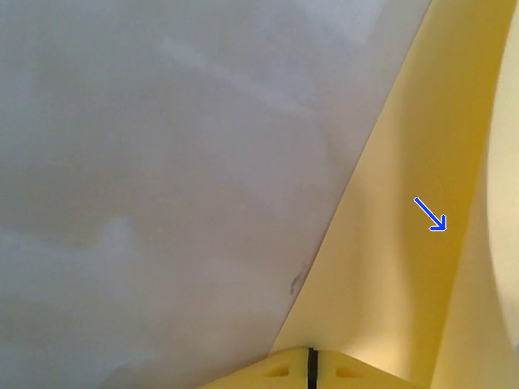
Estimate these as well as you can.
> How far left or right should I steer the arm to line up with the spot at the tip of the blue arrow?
Right by 1.2 in
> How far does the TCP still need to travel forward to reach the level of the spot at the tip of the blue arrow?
About 0.6 in
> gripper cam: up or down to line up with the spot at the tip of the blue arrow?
Up
